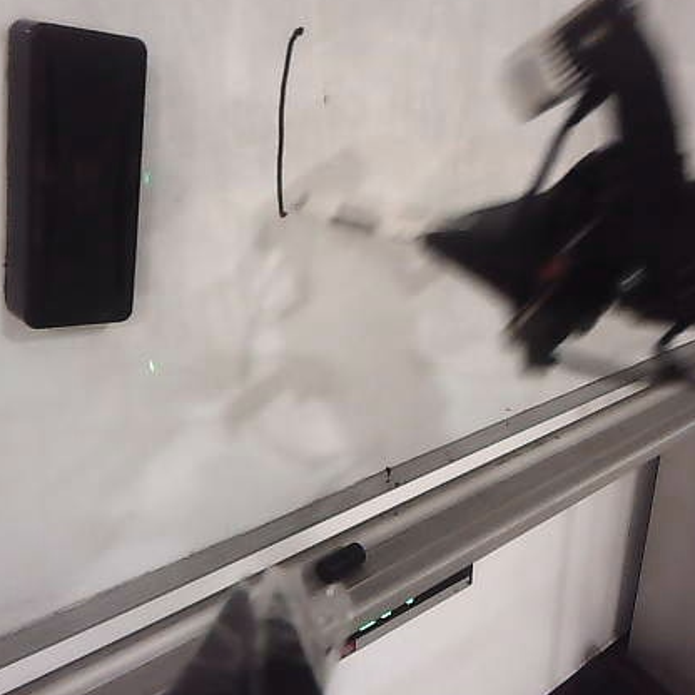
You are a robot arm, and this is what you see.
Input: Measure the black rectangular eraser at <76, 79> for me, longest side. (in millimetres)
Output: around 124 millimetres
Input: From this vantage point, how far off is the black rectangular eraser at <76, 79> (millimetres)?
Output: around 308 millimetres
